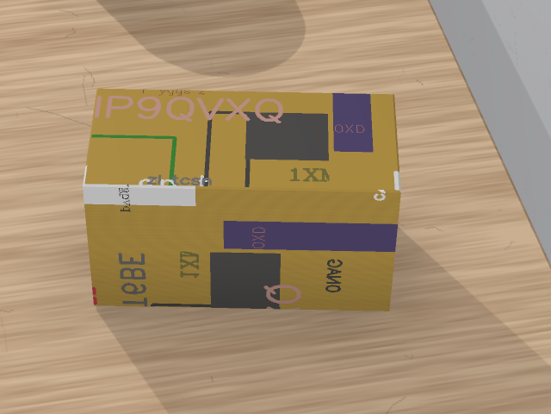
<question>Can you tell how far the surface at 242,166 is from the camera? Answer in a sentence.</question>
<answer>From the viewpoint of this photo, the surface at 242,166 is 0.635 m away.</answer>
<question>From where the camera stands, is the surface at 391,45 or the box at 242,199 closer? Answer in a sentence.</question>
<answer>For the surface at 391,45 versus the box at 242,199, closer to the camera is the box at 242,199.</answer>
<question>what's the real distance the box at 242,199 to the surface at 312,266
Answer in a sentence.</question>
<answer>From the box at 242,199 to the surface at 312,266 it is 0.048 m.</answer>
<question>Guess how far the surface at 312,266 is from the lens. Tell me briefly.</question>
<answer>The camera depth at the surface at 312,266 is 0.657 m.</answer>
